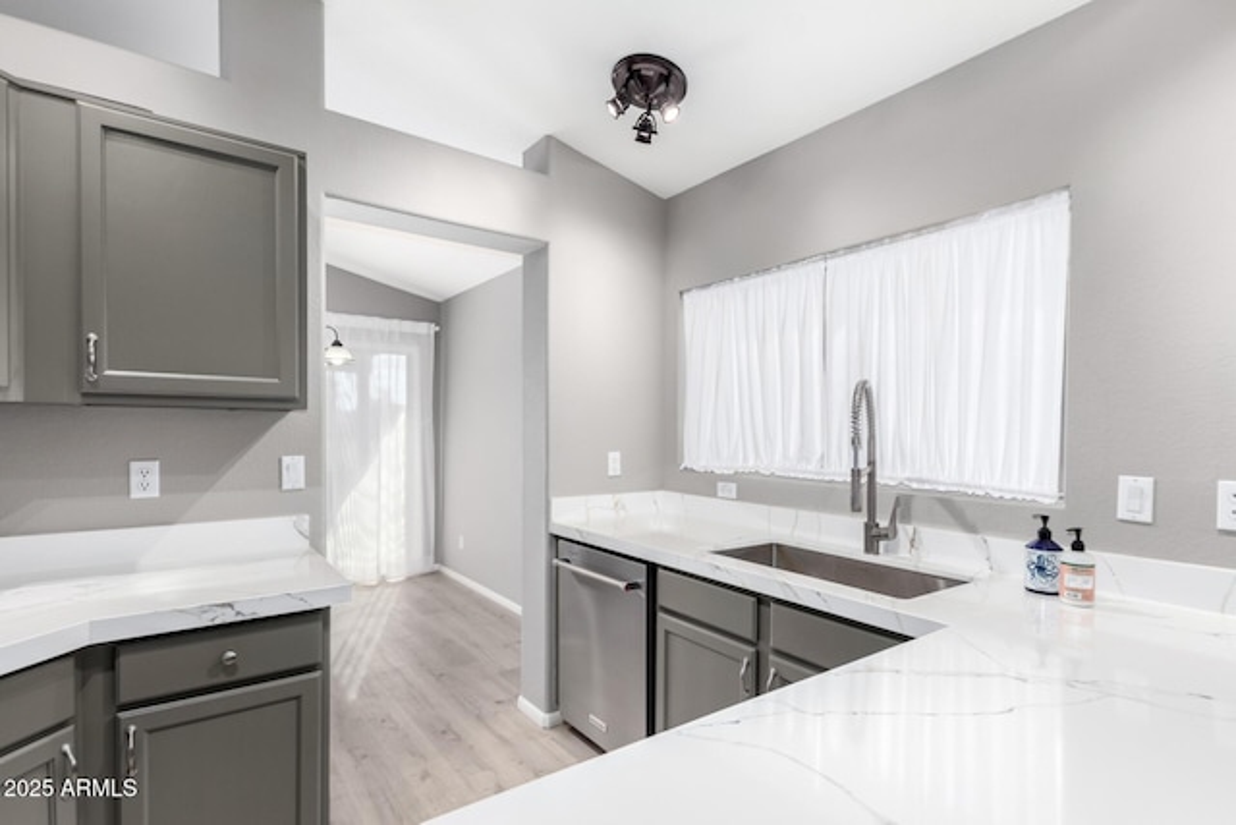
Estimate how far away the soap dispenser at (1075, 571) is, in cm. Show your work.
Opposite edges: (1079, 527), (1076, 605)
Physical size ≈ 19.4 cm
Size in the image = √((1079 - 1076)² + (605 - 527)²) = 78 px
Focal length ≈ 610 px
Distance = focal length · physical size / size in the image = 610 · 19.4 / 78 = 151.7 cm
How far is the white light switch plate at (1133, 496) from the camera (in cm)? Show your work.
Opposite edges: (1135, 475), (1135, 523)
Physical size ≈ 12.4 cm
Size in the image = 523 - 475 = 48 px
Distance = focal length · physical size / size in the image = 610 · 12.4 / 48 = 157.6 cm
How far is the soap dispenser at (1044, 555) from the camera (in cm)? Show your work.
Opposite edges: (1047, 515), (1039, 593)
Physical size ≈ 20.9 cm
Size in the image = √((1047 - 1039)² + (593 - 515)²) = 78 px
Distance = focal length · physical size / size in the image = 610 · 20.9 / 78 = 163.4 cm
